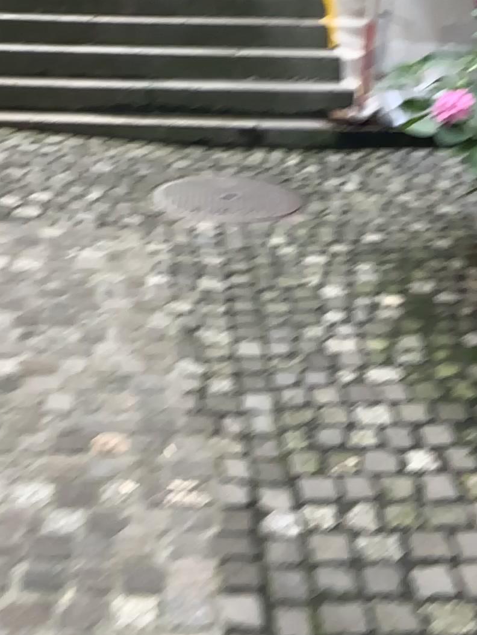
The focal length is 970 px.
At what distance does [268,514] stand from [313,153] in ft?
9.32

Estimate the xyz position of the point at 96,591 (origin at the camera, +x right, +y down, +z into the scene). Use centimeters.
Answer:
(-30, 57, 207)

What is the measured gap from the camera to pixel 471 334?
10.2 feet

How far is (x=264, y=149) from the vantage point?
4.91m

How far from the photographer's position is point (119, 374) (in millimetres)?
2874

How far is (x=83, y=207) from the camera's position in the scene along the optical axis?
405 centimetres

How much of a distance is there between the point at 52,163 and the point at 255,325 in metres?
1.75

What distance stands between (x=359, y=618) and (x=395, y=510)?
1.17 feet

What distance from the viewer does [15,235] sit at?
3.74m

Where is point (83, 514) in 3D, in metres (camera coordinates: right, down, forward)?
(-0.36, 0.45, 2.27)

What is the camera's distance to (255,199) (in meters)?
4.30

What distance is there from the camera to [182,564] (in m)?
2.16

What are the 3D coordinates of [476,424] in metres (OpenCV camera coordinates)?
(0.63, 0.28, 2.65)

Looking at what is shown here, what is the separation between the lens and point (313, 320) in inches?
129

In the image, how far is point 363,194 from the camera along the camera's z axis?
171 inches
